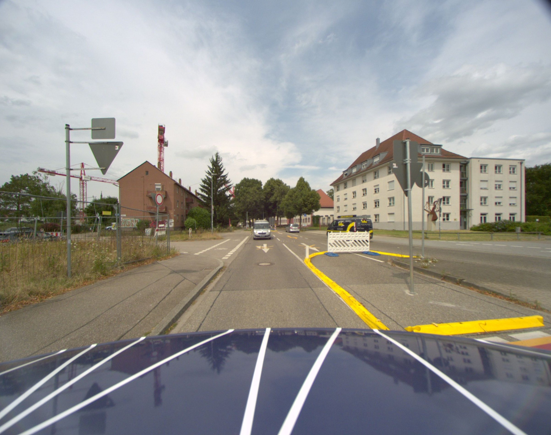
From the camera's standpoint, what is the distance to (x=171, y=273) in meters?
6.52

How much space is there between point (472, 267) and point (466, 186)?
39.1 m

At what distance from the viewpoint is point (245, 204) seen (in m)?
61.2

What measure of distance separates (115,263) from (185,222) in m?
42.8

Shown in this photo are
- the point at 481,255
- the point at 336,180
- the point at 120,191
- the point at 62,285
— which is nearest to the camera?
the point at 62,285

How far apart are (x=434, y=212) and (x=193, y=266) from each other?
3454 cm

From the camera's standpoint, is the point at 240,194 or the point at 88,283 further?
the point at 240,194

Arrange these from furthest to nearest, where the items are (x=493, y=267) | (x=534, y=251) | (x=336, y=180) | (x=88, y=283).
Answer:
(x=336, y=180), (x=534, y=251), (x=493, y=267), (x=88, y=283)

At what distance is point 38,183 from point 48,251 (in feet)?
177

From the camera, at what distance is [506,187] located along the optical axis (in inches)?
1465

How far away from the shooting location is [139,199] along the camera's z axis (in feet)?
122

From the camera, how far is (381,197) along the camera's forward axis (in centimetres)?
3843

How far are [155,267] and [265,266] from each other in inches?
158

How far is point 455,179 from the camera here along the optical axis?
35.3 m

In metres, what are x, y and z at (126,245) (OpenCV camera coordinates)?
(-4.95, 0.94, 6.69)

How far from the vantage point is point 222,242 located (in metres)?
19.0

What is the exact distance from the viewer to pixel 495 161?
36.9 metres

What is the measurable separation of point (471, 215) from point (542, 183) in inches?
1728

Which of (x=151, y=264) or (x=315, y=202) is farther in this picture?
(x=315, y=202)

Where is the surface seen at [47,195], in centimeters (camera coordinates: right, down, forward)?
(-4792, -457, 4215)

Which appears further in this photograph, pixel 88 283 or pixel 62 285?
pixel 88 283

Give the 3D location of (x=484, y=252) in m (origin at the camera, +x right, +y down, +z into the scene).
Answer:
(11.28, 1.93, 11.64)

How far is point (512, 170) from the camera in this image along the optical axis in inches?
1482
